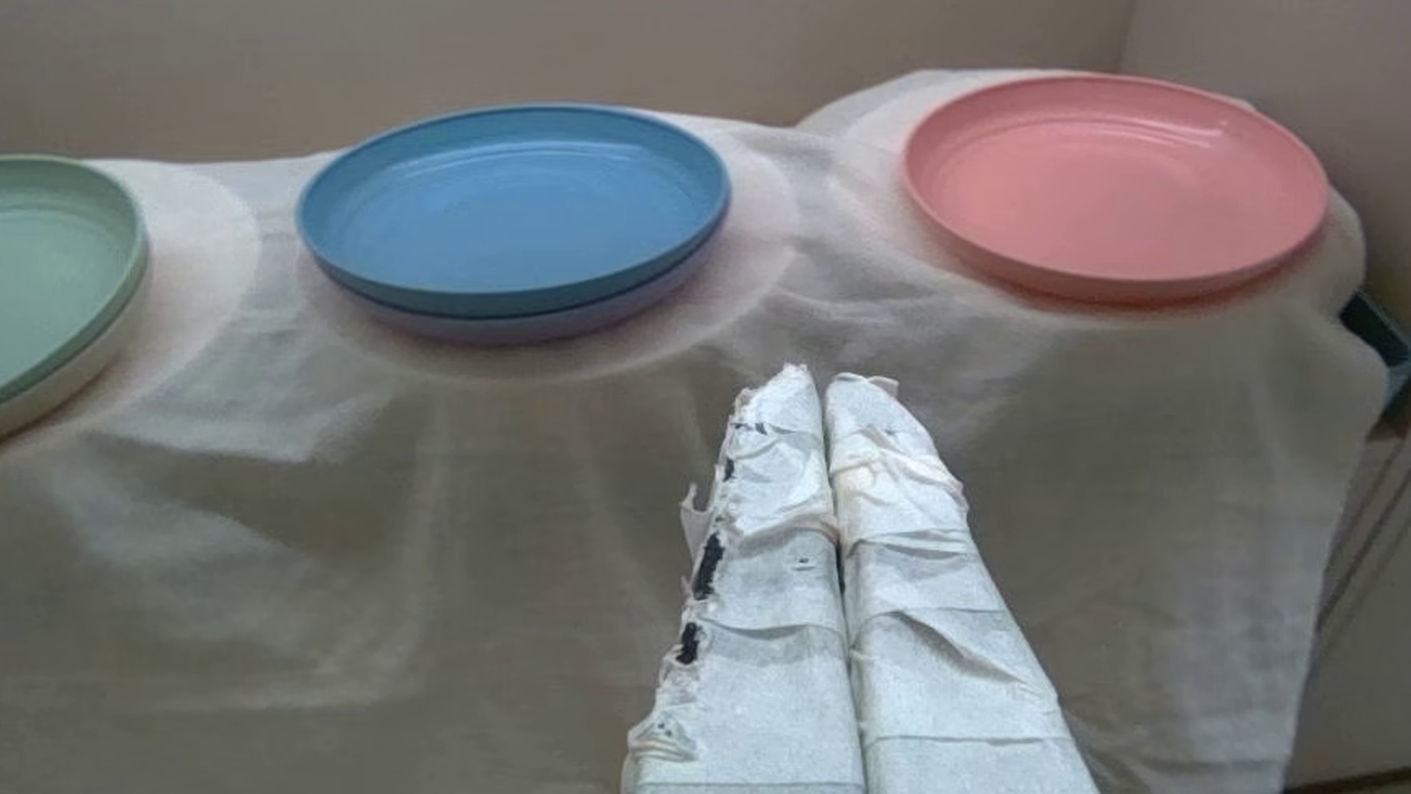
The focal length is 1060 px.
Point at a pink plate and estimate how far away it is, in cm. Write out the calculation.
Location: (1117, 191)
Edges: (906, 175), (1324, 205)
Size in pixels = √((1324 - 906)² + (205 - 175)²) = 419 px
Real size ≈ 19.2 cm
Depth = focal length × real size / size in pixels = 1060 × 19.2 / 419 = 48.6 cm
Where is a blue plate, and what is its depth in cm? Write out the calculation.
Location: (503, 212)
Edges: (303, 235), (728, 188)
Size in pixels = √((728 - 303)² + (235 - 188)²) = 428 px
Real size ≈ 19.3 cm
Depth = focal length × real size / size in pixels = 1060 × 19.3 / 428 = 47.8 cm
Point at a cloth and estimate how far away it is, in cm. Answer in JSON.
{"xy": [170, 687], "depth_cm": 42.1}
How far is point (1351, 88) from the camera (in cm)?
51.3
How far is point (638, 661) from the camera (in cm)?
45.9
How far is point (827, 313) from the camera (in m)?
0.471
